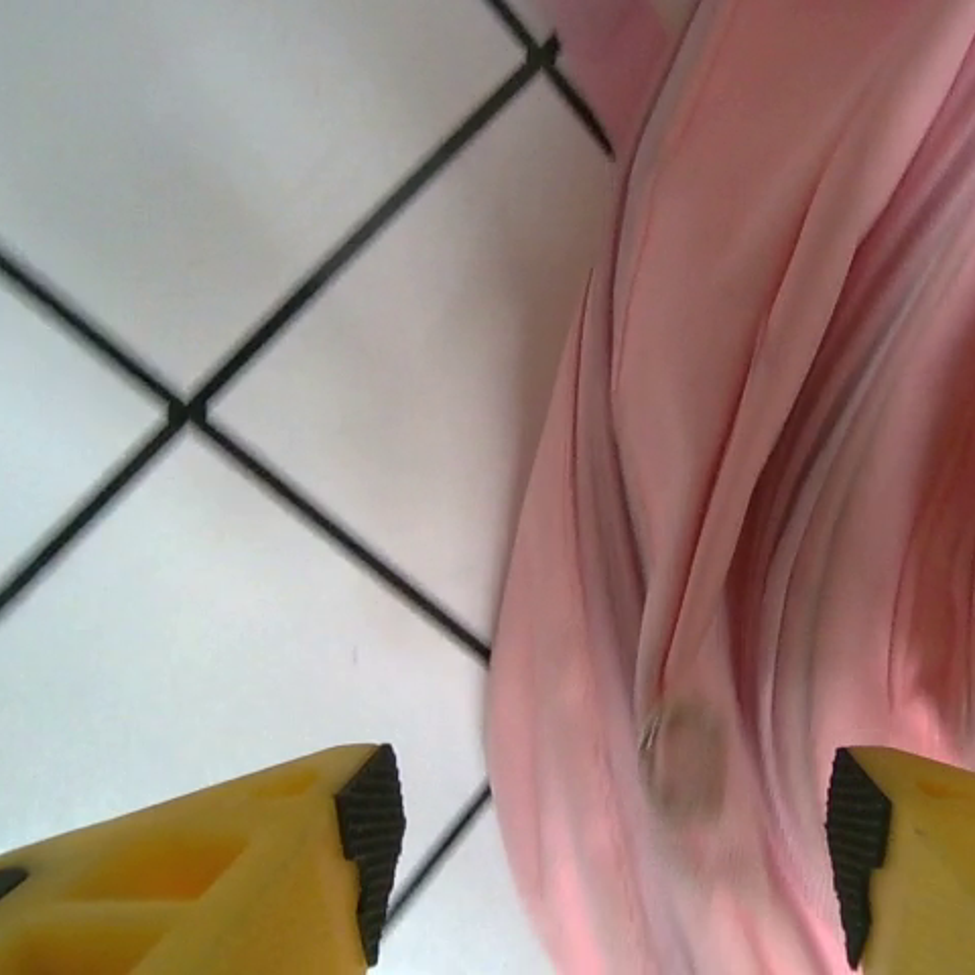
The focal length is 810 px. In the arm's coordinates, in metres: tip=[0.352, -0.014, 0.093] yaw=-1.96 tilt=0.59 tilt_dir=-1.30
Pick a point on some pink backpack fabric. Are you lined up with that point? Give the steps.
Pink backpack fabric: pixel (896, 456)
Where the gripper would land: (422, 614)
Gap right in the picture ≈ 0.059 m
Gap up in the picture ≈ 0.036 m
Picture right, in the arm's axes = (cos(yaw), sin(yaw)) = (cos(-1.96), sin(-1.96)) = (-0.379, -0.925)
Picture up, in the arm's axes = (-sin(yaw), cos(yaw)) = (0.925, -0.379)
Move = gap right × picture right + gap up × picture up = 0.059 × (-0.379, -0.925) + 0.036 × (0.925, -0.379) = (0.011, -0.068) m
Goal = tip + move = (0.352, -0.014) + (0.011, -0.068) = (0.363, -0.082) m
Distance to move = √(0.011² + (-0.068)²) = 0.069 m
Lined up (within 0.02 m)? 0.069 ≥ 0.02, so no
